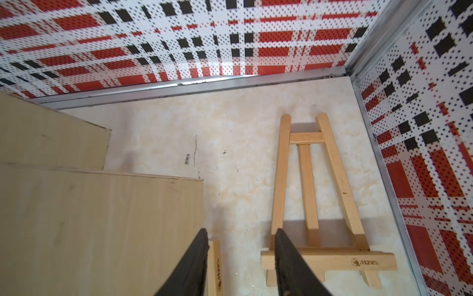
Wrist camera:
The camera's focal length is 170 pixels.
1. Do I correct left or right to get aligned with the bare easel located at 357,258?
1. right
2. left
1.
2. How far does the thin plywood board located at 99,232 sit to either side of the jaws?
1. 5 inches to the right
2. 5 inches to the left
2.
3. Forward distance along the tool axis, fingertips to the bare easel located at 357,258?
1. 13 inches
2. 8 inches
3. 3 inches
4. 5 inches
3.
